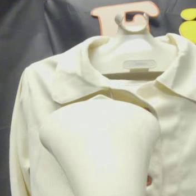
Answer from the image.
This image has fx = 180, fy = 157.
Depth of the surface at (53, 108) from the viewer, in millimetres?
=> 250 mm
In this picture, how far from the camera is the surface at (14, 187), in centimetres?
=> 25 cm
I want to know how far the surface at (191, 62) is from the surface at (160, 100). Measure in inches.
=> 4 in
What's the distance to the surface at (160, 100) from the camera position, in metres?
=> 0.23 m
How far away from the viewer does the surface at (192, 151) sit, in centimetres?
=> 21 cm
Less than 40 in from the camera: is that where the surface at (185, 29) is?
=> yep
